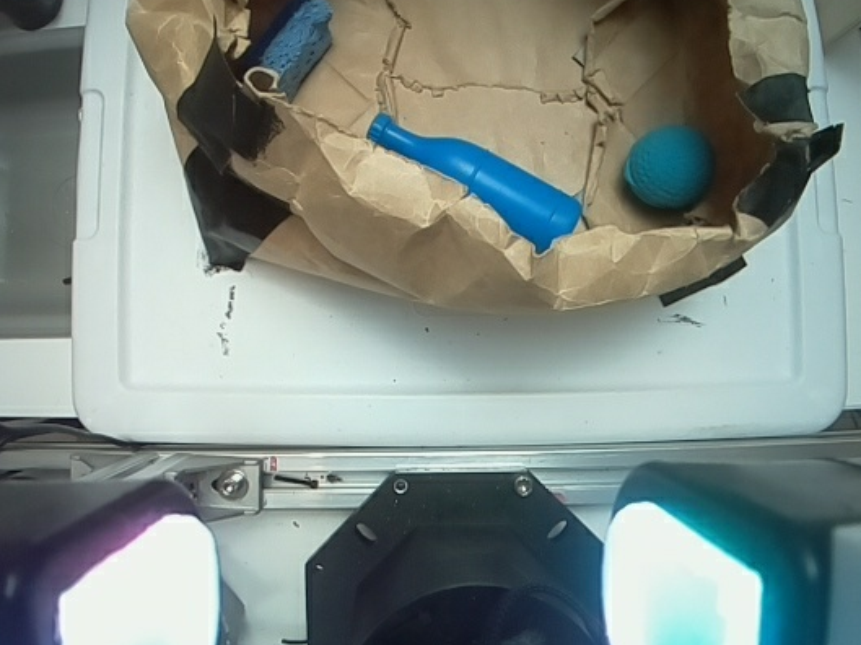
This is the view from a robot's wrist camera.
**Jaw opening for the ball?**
4.0 centimetres

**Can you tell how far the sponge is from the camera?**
25.9 centimetres

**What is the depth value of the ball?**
25.1 centimetres

